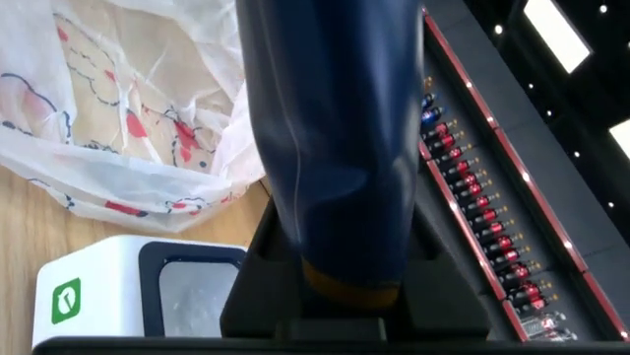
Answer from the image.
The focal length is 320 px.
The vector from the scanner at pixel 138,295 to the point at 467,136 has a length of 82.2 inches.
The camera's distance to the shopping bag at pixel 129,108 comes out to 11.9 inches.
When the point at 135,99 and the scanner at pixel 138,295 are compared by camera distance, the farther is the point at 135,99.
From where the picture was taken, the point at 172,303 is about 6.9 inches away.
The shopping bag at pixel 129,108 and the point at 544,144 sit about 88.3 inches from each other.
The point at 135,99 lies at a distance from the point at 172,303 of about 8.9 inches.
